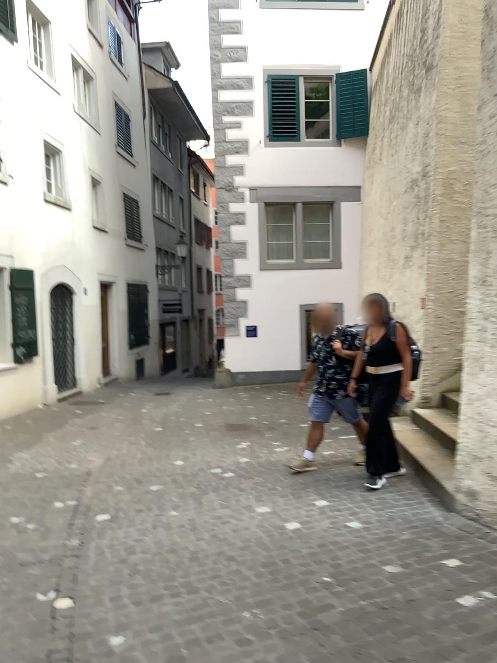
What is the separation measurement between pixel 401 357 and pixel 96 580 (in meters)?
2.88

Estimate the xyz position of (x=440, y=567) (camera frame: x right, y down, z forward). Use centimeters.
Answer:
(106, 134, 306)

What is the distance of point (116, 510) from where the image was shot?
4934mm

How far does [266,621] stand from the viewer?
2.76 meters

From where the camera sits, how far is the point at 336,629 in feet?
8.55

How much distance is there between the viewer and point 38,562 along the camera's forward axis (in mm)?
3918

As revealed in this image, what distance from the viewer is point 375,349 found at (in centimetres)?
474

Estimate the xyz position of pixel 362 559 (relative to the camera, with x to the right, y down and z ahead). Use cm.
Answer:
(68, 139, 328)

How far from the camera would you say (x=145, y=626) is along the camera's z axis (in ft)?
9.49

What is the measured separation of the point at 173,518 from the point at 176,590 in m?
1.31

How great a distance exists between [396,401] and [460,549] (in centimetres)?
156

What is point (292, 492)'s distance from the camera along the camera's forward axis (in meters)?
4.77

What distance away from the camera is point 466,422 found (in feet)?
12.7

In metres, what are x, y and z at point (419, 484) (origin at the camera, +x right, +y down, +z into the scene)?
(1.39, 1.30, 4.48)

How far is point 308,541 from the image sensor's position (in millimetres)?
3664
